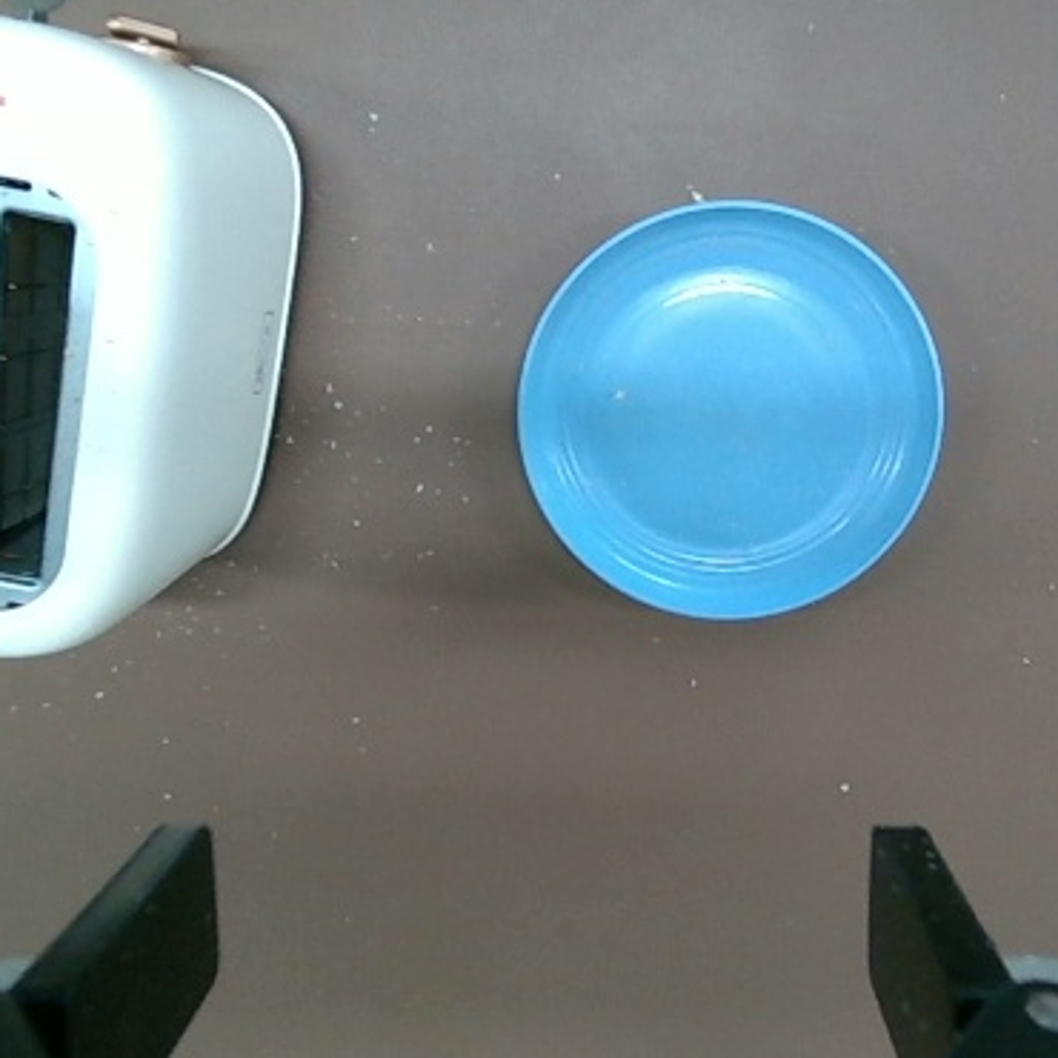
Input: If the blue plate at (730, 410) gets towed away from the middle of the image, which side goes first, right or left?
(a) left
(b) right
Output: b
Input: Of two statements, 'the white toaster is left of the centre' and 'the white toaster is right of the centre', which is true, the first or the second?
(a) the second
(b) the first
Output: b
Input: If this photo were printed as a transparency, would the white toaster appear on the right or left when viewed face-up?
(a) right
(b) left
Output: b
